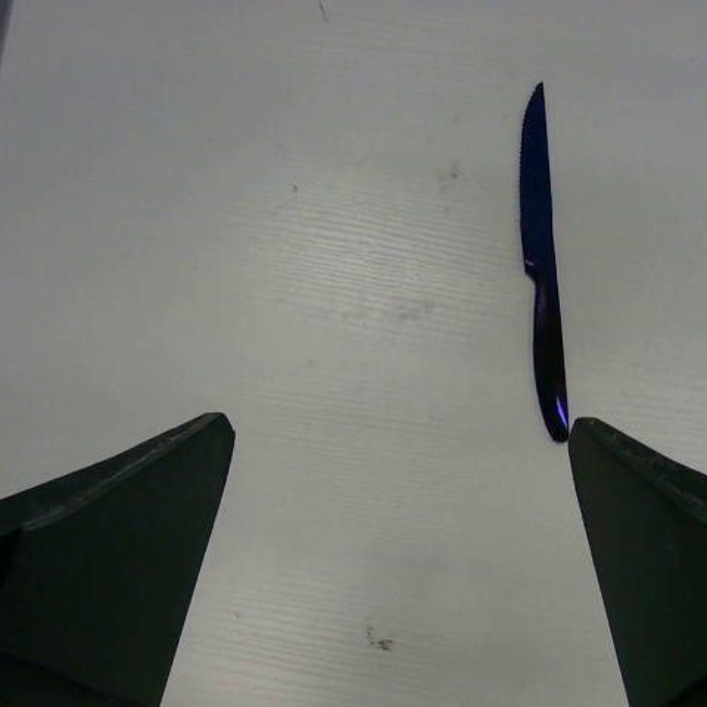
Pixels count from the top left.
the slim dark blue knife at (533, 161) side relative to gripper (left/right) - Right
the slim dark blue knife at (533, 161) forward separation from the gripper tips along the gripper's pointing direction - 22.8 cm
